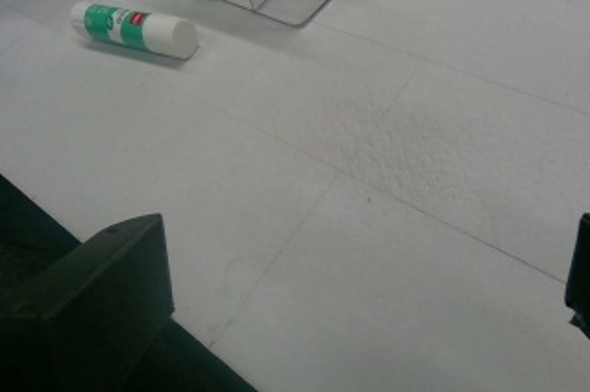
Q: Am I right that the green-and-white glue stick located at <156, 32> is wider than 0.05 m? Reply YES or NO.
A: NO
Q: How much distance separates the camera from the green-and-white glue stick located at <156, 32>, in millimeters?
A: Roughly 264 mm
